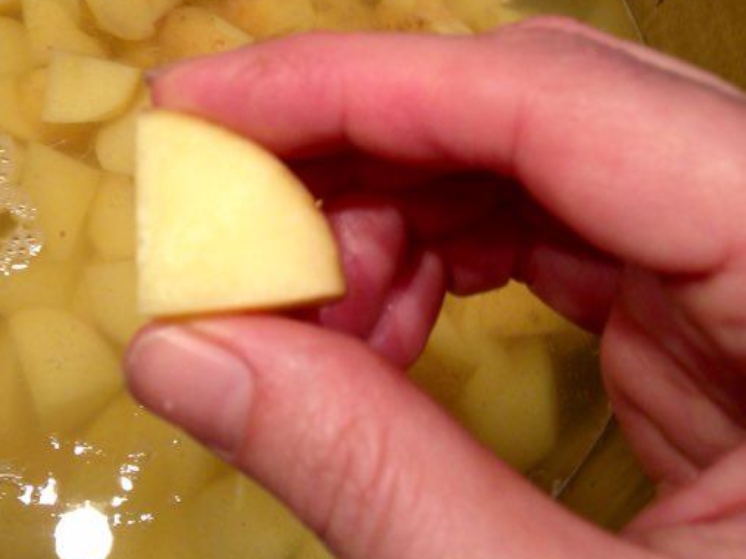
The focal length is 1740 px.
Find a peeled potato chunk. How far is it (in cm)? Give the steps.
Pixel: (224, 224)
Opposite edges: (137, 147), (328, 299)
Apparent size = sqrt((328 - 137)**2 + (299 - 147)**2) = 244 px
Physical size ~ 2.8 cm
Distance = focal length * physical size / apparent size = 1740 * 2.8 / 244 = 20.0 cm
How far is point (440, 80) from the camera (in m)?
0.21
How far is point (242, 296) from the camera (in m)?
0.19
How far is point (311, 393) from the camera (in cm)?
18.3
